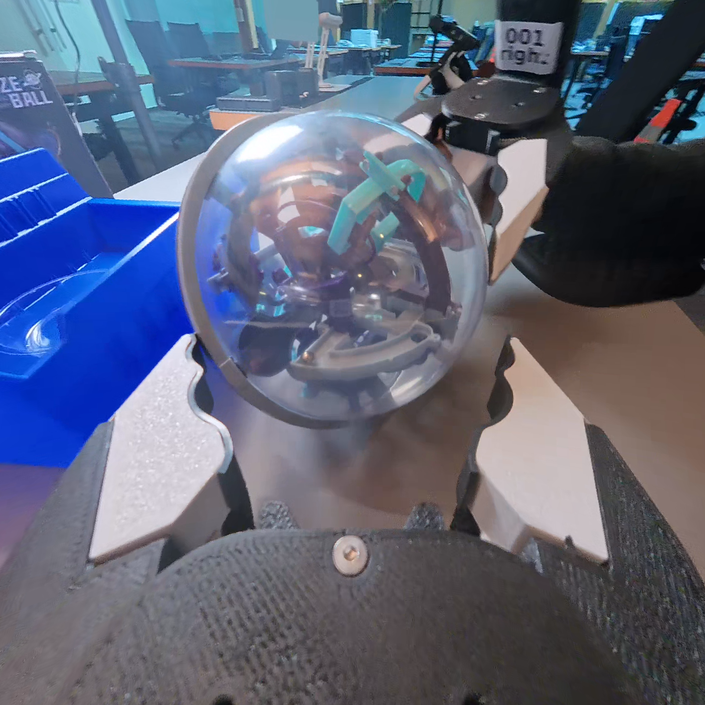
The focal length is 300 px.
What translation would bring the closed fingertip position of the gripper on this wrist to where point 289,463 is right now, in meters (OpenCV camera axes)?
(-0.039, 0.082, 0.028)

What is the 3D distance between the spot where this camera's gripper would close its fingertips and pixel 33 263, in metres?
0.337

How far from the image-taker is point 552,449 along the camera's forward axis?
73 millimetres

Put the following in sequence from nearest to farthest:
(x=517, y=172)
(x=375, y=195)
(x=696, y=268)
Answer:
(x=375, y=195)
(x=517, y=172)
(x=696, y=268)

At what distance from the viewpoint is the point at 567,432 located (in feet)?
0.256

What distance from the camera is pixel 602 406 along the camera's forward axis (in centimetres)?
21.2

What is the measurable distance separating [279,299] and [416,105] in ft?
0.699

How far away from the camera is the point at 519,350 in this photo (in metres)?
0.111

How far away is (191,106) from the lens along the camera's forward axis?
3.236 m

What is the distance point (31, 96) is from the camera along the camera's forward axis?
0.915 feet

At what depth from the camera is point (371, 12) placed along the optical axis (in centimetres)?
470.1

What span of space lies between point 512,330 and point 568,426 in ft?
0.686

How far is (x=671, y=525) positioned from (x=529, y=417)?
0.535ft

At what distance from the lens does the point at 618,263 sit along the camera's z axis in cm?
30.6

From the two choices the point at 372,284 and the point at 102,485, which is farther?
the point at 372,284

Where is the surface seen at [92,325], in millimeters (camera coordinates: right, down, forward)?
(-117, -12, 133)

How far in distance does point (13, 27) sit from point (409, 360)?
571.0 centimetres

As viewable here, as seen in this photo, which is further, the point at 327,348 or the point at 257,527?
the point at 257,527

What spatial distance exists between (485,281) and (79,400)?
186 millimetres

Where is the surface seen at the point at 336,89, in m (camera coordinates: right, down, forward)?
(-0.050, -0.836, 0.941)

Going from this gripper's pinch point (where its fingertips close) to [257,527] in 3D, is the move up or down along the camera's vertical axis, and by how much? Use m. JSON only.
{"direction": "down", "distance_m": 0.108}

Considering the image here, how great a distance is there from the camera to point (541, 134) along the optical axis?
0.184 metres

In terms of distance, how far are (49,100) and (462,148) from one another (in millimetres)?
399

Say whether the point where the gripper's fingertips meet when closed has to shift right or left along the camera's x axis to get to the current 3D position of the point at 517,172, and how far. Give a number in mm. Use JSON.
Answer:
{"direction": "right", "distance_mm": 96}

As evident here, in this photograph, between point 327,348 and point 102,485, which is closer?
point 102,485

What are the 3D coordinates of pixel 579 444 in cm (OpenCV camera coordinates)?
(5.7, 2.3, 7.5)

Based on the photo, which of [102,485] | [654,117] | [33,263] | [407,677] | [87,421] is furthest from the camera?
[654,117]
